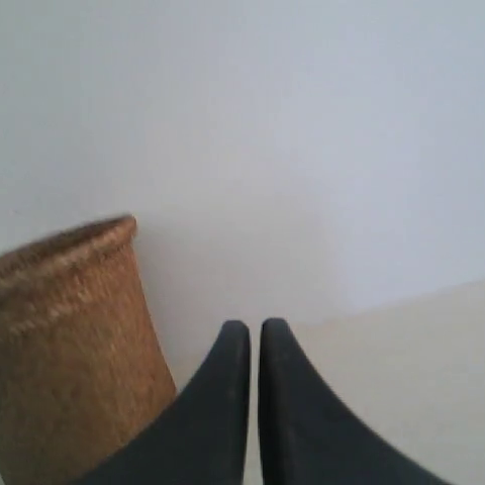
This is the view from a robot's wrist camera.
For the fingers to line up with the wicker basket at 56,345, the hand should shift 0.189 m left.
The forward distance from the fingertips along the gripper's pointing direction to the wicker basket at 56,345 is 0.314 m.
